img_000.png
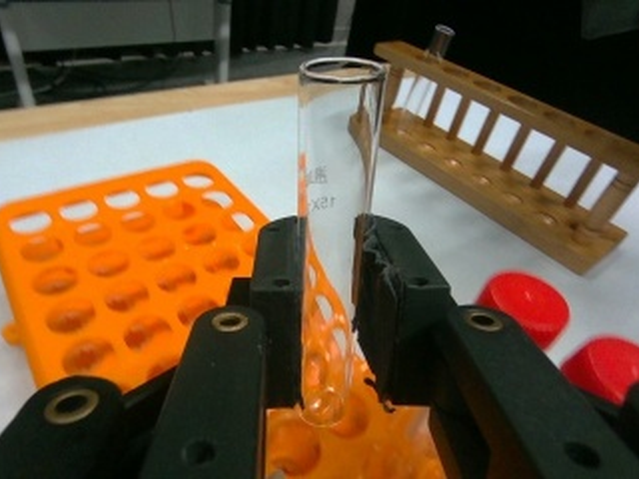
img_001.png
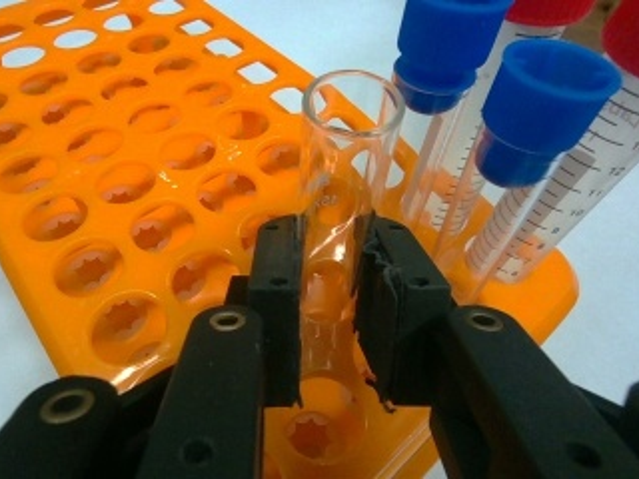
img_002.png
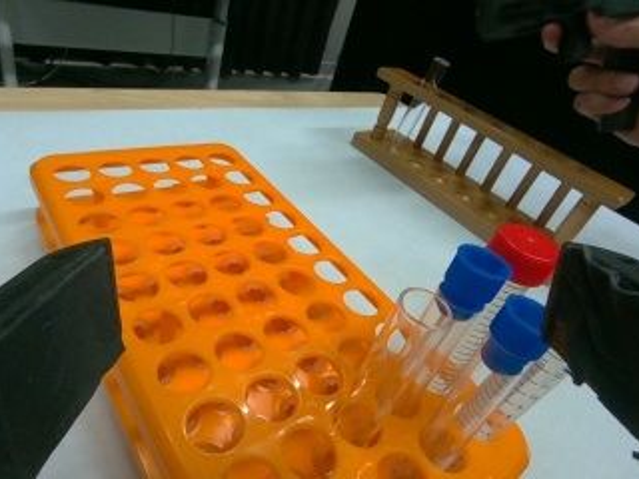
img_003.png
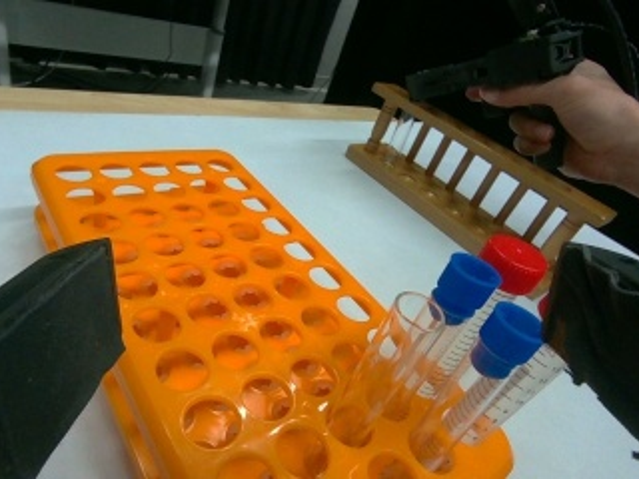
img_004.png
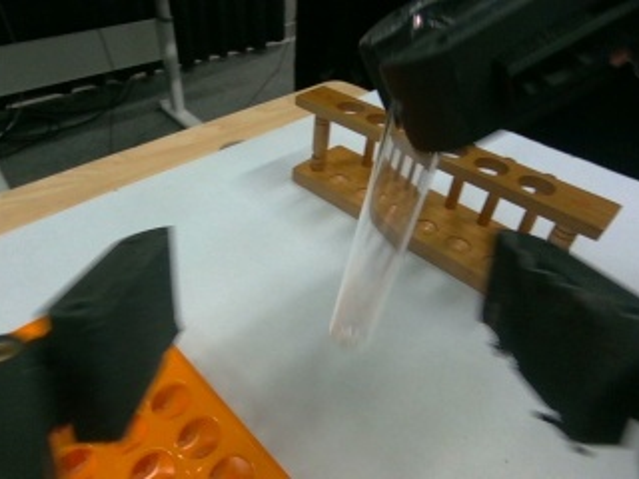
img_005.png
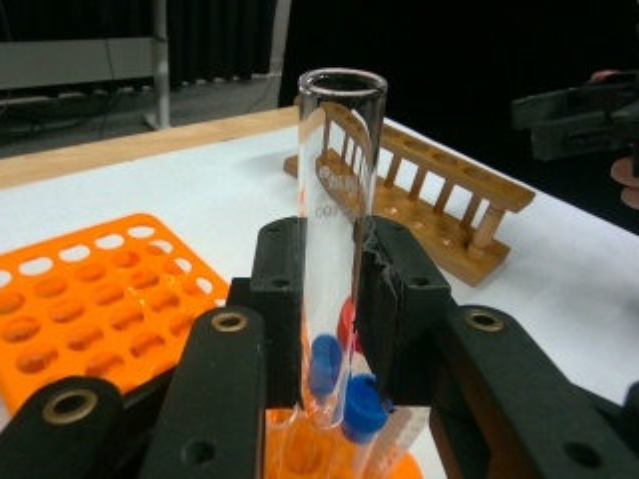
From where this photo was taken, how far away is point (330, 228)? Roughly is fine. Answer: Close to 80mm.
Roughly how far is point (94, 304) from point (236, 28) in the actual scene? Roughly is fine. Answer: It comes to 2534mm.
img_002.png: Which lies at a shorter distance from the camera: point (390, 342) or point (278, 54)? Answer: I'd say point (390, 342).
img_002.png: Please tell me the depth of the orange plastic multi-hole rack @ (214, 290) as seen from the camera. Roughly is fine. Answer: The depth is 182mm.
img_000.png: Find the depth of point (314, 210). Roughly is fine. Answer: Approximately 80mm.
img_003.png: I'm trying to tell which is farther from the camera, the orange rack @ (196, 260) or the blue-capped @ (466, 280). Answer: The orange rack is the farther one.
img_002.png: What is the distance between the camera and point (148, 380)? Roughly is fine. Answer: Around 140mm.
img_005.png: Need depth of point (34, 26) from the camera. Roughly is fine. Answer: Looks like 1614mm.
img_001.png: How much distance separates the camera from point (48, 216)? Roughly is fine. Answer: Somewhere near 122mm.
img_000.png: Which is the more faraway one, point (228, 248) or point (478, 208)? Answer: Point (478, 208) is the more distant one.
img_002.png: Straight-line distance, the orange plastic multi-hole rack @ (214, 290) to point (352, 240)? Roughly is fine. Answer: I'd say 168mm.
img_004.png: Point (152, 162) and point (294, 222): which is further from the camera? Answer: Point (152, 162) is the more distant one.
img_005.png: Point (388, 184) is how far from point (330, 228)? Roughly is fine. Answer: roughly 401mm
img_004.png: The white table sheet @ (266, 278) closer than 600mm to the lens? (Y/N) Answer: Y
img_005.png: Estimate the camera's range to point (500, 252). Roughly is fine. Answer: It's about 410mm away.
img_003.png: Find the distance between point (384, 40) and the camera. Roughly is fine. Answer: I'd say 1444mm.
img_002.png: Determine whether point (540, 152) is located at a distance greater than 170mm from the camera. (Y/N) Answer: Y
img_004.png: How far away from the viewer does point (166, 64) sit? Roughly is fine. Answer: That's 1678mm.
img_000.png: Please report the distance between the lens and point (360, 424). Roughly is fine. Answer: It's about 154mm away.
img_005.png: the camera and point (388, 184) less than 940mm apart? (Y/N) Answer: Y
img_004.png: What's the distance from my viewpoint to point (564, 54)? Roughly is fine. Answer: I'd estimate 82mm.
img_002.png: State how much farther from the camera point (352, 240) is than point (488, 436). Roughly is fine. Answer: Point (352, 240) is 171mm farther back.
